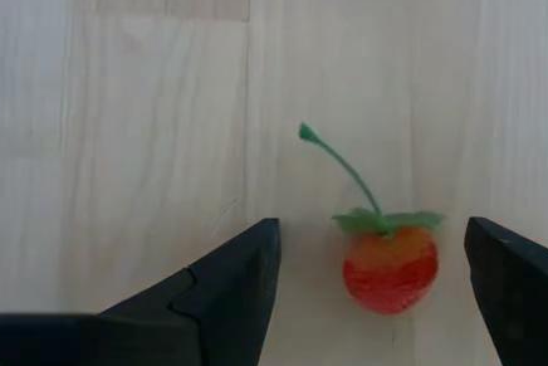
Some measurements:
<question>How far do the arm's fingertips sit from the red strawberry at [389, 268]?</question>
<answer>1.4 cm.</answer>
